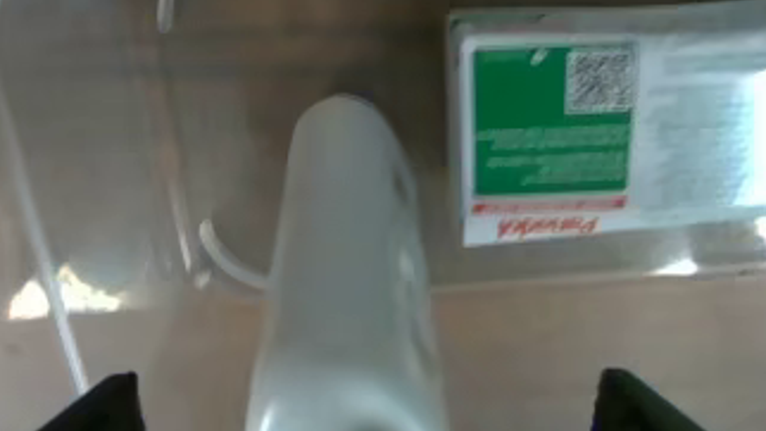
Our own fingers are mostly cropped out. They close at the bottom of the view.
Along the gripper's own axes, the container seen at x=58, y=65 is offset from the fingertips by 8.0 cm to the left, 0.3 cm up and 11.3 cm forward.
